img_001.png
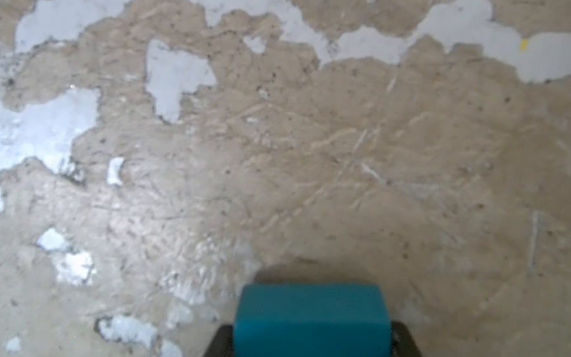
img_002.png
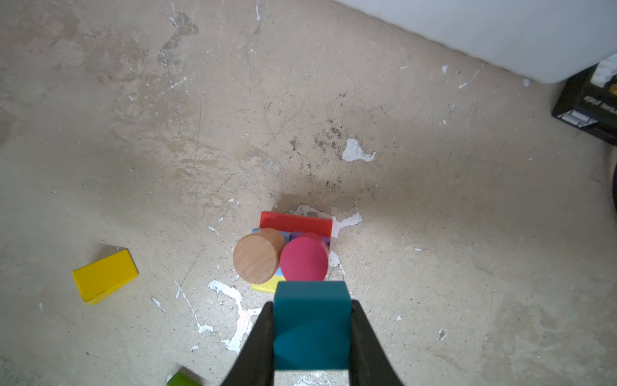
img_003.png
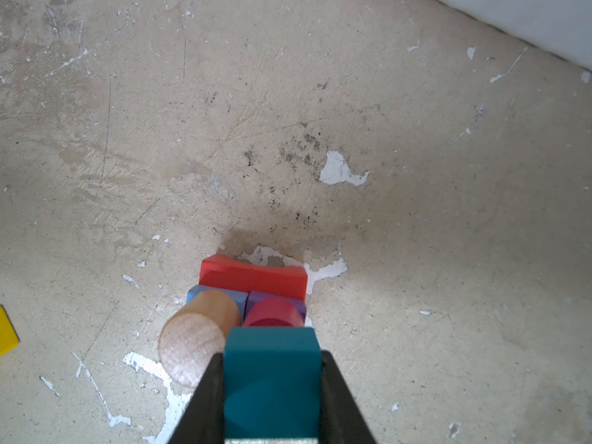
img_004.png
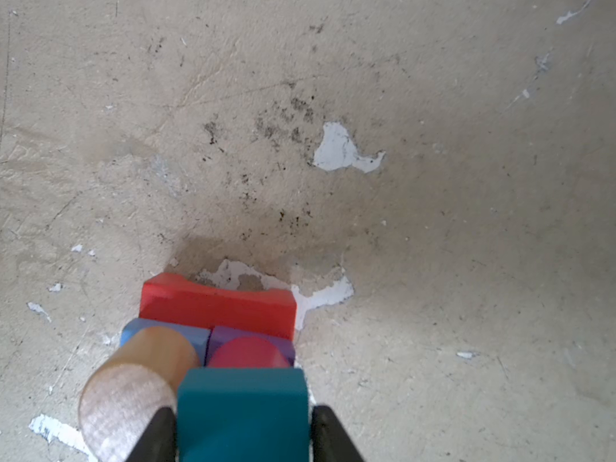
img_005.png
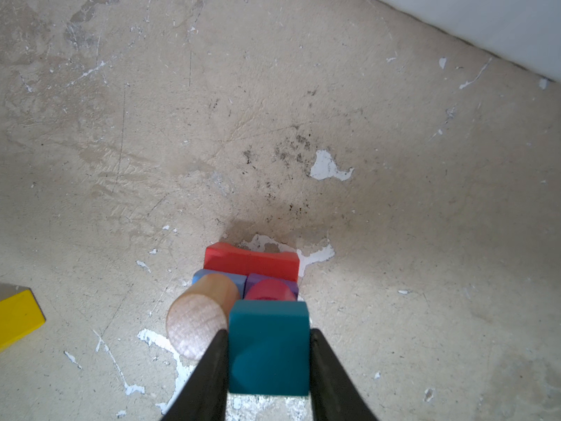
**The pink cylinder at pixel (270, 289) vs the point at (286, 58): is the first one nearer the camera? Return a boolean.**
true

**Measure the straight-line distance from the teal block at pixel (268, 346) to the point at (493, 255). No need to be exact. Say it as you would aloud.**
one hundred eighty-two millimetres

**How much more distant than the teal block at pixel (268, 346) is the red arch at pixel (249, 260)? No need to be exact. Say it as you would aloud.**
sixty millimetres

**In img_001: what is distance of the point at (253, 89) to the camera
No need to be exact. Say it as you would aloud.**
ninety-seven millimetres

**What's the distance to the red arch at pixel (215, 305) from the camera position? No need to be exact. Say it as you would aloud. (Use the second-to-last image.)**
one hundred forty-four millimetres

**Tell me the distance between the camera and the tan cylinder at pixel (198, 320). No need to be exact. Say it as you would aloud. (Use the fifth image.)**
one hundred two millimetres

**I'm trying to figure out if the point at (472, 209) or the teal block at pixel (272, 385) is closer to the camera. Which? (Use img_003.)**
the teal block at pixel (272, 385)

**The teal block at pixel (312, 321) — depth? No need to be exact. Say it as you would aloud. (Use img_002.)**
eighty-four millimetres

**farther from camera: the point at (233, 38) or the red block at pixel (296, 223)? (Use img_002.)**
the point at (233, 38)

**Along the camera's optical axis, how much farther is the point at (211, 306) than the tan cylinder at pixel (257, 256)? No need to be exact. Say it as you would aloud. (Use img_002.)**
seventy-seven millimetres

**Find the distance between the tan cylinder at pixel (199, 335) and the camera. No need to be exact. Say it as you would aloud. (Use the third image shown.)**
one hundred four millimetres

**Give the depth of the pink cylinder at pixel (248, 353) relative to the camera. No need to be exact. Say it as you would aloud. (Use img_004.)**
one hundred twenty millimetres

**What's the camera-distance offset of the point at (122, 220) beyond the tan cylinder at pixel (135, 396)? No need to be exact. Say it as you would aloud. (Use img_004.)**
sixty-nine millimetres

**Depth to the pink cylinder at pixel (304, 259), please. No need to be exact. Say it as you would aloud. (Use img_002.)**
one hundred thirty-one millimetres

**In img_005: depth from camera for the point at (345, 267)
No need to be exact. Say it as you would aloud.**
one hundred seventy-eight millimetres

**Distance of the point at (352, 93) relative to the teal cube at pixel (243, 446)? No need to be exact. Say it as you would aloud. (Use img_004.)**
one hundred forty-four millimetres

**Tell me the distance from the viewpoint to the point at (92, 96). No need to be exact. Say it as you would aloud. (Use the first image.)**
ninety-eight millimetres

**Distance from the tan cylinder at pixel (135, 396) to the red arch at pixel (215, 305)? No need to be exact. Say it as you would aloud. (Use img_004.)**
forty-nine millimetres

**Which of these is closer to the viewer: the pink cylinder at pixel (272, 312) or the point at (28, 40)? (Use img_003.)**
the pink cylinder at pixel (272, 312)

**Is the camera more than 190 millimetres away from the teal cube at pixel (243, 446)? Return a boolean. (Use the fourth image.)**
false

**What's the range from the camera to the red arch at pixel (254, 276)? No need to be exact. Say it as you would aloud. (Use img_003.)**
one hundred forty-nine millimetres

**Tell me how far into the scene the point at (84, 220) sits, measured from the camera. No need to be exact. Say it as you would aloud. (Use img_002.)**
two hundred thirty-one millimetres

